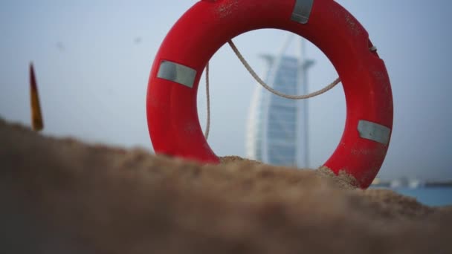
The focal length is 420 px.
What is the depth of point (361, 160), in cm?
128.1
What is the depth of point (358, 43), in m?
1.314
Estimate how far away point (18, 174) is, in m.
0.593
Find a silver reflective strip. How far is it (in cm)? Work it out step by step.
Pixel: (177, 73)
Endpoints: (159, 67), (194, 79)
Size in the image = sqrt((194 - 159)^2 + (79 - 67)^2) = 37 px
Physical size: about 10.8 cm
Depth = focal length * physical size / size in the image = 420 * 10.8 / 37 = 122.6 cm
